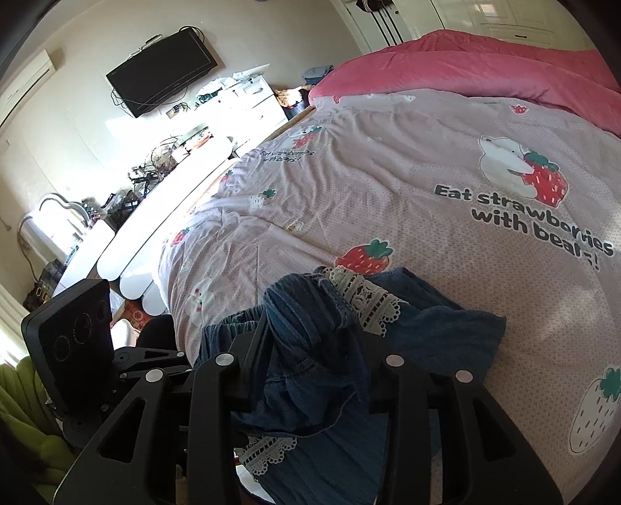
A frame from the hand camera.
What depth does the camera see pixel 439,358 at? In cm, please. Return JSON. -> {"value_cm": 13.0}
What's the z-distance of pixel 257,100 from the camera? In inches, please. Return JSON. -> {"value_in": 56.1}
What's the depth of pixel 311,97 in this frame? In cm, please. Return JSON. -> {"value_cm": 87.3}
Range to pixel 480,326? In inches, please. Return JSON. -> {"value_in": 4.9}
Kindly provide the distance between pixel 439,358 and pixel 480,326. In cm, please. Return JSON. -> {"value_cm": 3.5}
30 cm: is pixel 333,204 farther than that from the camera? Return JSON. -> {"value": true}
